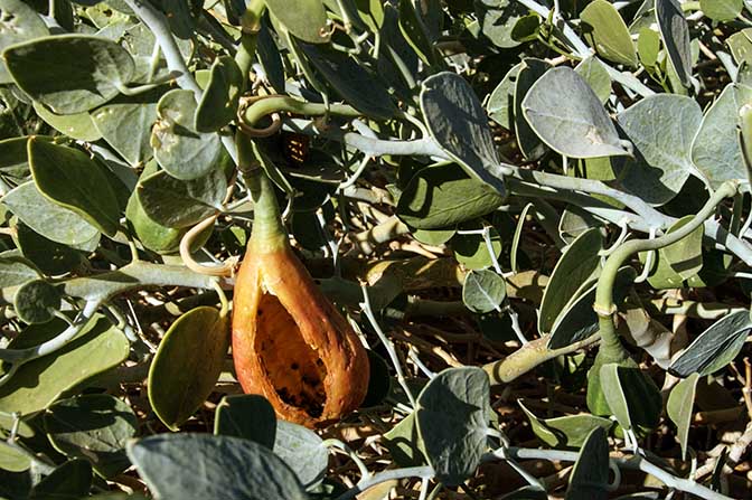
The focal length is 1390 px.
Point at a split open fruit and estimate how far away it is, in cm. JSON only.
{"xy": [291, 328], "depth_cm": 40.9}
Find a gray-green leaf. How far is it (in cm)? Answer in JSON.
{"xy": [461, 126], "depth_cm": 38.3}
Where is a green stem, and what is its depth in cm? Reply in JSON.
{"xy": [642, 246], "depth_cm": 39.9}
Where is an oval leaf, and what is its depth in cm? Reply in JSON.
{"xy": [188, 365], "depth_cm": 39.5}
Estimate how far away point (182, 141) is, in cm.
36.9
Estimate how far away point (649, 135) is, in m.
0.42
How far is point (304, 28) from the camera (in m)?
0.37
